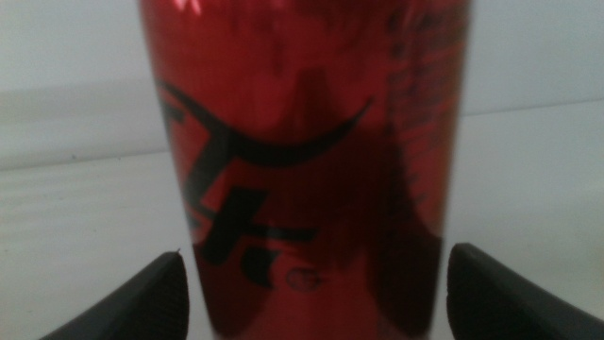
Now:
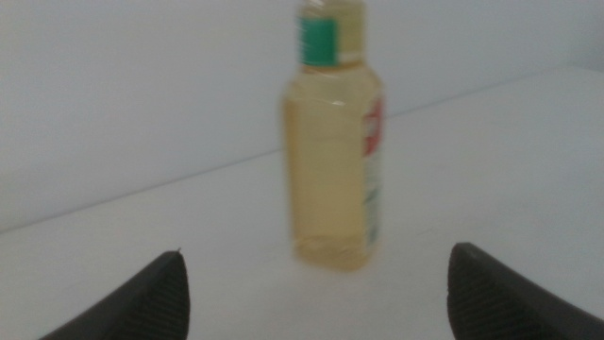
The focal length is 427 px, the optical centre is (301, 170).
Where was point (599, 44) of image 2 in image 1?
out of view
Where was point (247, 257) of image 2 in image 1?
hidden
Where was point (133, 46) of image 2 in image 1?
out of view
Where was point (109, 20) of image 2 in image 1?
out of view
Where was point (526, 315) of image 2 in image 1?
on the gripper
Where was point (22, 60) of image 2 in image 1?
out of view
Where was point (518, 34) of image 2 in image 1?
out of view
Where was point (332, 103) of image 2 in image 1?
out of view
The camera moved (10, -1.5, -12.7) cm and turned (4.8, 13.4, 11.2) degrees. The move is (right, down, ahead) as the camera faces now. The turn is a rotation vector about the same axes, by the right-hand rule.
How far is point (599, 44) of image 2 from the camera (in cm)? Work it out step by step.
In image 1: out of view, so can't triangulate
Depth by eye ≈ 69.7 cm
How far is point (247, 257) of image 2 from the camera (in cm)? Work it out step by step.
In image 1: hidden, so can't triangulate
Depth by eye ≈ 35.1 cm
